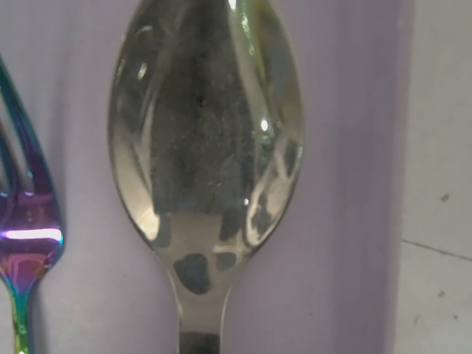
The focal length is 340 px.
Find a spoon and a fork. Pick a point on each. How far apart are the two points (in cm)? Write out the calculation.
Spoon: at (207, 112), depth ≈ 7.6 cm
Fork: at (10, 203), depth ≈ 8.4 cm
Offset in the image plane ≈ 5.2 cm
Depth offset = 8.4 - 7.6 = 0.8 cm
Total distance = sqrt(offset in the image plane^2 + depth offset^2) = sqrt(5.2^2 + 0.8^2) = 5.3 cm
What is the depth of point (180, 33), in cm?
7.4
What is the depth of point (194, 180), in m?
0.078
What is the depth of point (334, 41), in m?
0.080
